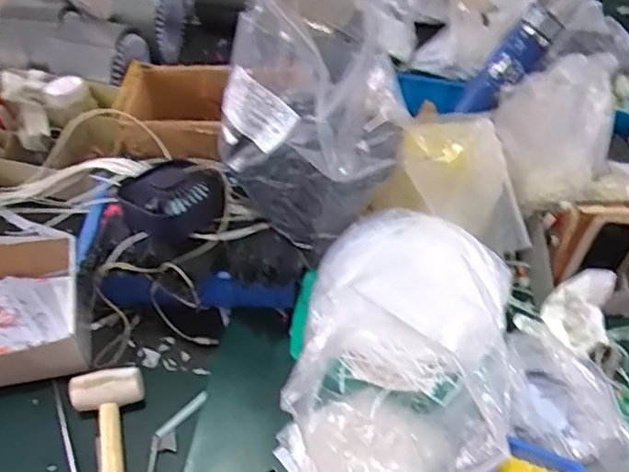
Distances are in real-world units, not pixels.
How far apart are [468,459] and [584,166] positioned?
454 mm

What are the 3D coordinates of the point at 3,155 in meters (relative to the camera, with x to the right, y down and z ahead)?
(-0.479, -0.121, 0.950)

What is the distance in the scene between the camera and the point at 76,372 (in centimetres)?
76.8

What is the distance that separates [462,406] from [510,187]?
32.1 centimetres

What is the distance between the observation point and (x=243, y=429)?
724mm

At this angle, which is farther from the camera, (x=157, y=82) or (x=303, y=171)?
(x=157, y=82)

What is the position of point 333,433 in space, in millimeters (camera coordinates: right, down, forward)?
(21, 217, 645)

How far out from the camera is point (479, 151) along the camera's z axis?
0.80m

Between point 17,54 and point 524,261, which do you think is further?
point 17,54

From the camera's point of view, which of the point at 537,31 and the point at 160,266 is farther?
the point at 537,31

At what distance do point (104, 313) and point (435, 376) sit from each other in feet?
1.52

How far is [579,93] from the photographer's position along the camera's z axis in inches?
30.37

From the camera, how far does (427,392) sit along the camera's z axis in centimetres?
69.1

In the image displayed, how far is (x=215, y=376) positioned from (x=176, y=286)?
0.13m

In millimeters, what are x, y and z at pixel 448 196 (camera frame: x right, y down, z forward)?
(179, -50, 817)

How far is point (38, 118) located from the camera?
0.94 meters

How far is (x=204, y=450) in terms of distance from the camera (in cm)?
70.7

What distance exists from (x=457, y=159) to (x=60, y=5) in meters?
0.76

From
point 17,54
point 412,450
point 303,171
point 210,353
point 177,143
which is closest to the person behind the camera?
point 412,450

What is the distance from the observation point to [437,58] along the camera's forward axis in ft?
3.96

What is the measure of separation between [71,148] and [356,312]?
592 millimetres

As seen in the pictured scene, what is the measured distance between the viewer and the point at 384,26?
1.11 metres

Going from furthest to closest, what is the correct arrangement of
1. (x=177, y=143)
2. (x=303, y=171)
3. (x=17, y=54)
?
(x=17, y=54), (x=177, y=143), (x=303, y=171)
